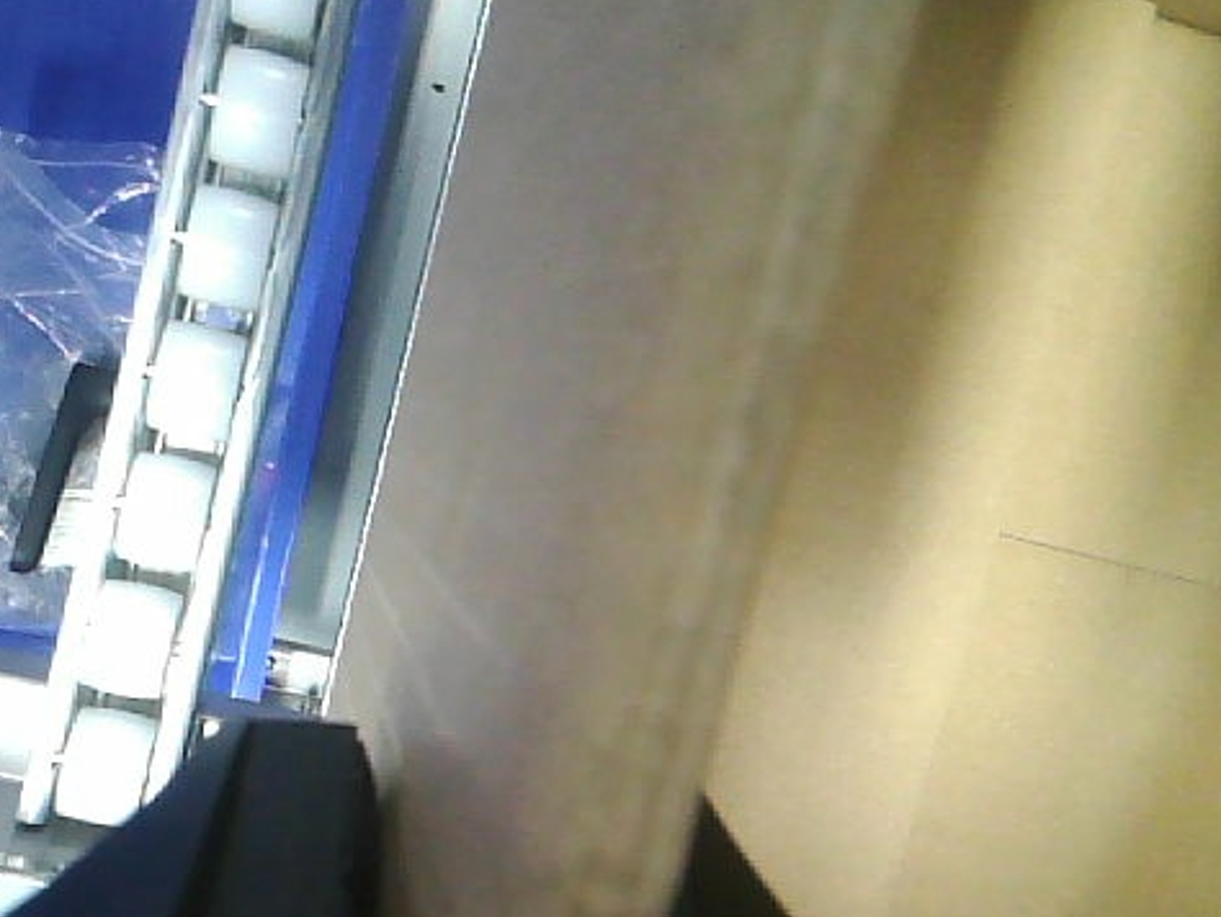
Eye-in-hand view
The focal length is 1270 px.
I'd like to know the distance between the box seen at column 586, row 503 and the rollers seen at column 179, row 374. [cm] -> Somewhere around 28.5 cm.
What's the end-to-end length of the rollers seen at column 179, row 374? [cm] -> That's around 3.3 cm.
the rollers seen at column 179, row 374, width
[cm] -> Roughly 2.3 cm.
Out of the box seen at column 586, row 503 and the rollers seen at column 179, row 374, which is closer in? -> The box is closest.
